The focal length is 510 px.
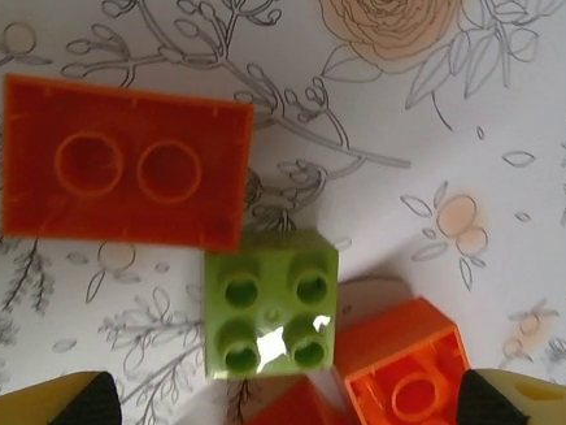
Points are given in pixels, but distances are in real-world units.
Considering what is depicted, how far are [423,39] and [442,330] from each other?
74 millimetres

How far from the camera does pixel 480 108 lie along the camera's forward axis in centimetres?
13.9

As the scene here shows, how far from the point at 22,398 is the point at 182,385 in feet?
0.212

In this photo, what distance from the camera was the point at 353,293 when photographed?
143mm

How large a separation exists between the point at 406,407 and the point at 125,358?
2.94 inches

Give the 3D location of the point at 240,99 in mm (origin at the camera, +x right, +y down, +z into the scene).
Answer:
(-10, -28, 125)

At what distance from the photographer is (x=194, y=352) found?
0.138 meters

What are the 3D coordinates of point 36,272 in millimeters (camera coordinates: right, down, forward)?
(-61, 15, 124)

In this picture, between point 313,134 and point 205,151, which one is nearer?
point 205,151

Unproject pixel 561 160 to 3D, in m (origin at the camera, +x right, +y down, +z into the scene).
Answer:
(0.082, -0.015, 0.148)

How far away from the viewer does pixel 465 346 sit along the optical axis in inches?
6.15

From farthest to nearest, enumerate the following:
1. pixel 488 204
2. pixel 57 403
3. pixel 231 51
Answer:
pixel 488 204 → pixel 231 51 → pixel 57 403

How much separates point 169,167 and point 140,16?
3.9 cm

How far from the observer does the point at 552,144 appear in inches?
5.76

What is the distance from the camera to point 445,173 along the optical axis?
0.141 meters

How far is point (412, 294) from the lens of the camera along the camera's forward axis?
14.8 cm

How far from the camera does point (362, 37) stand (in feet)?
0.419

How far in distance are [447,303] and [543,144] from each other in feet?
0.176

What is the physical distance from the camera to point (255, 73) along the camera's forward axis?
12.4 centimetres

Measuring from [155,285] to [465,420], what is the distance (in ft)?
0.260

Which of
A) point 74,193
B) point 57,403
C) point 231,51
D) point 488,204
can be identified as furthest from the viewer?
point 488,204

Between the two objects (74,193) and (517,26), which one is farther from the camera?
(517,26)

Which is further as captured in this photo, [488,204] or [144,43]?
[488,204]
